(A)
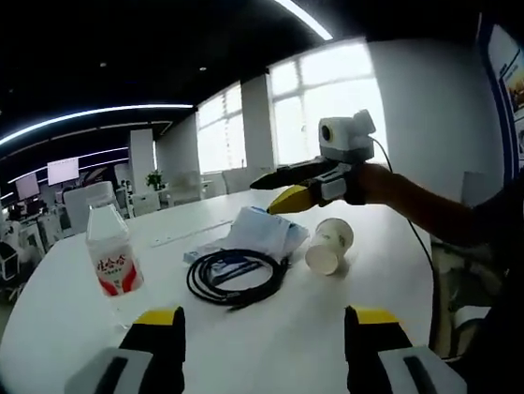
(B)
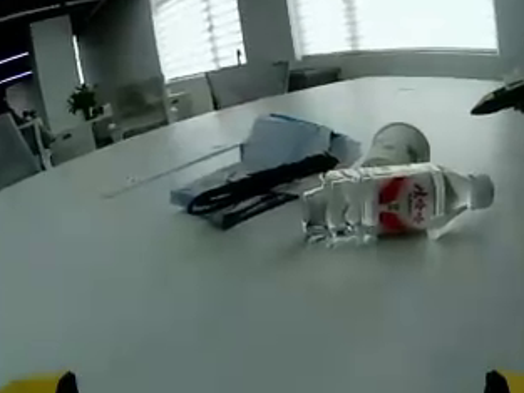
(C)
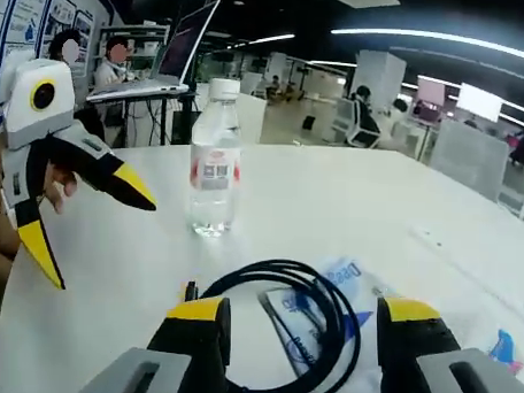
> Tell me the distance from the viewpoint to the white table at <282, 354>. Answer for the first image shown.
0.145 m.
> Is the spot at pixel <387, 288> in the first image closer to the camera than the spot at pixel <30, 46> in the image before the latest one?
Yes.
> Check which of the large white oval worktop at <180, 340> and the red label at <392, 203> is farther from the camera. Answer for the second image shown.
The red label.
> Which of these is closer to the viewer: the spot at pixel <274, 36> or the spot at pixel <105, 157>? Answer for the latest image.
The spot at pixel <105, 157>.
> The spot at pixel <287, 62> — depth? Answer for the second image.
2.344 m.
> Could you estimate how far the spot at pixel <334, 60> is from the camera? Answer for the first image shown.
2.168 m.
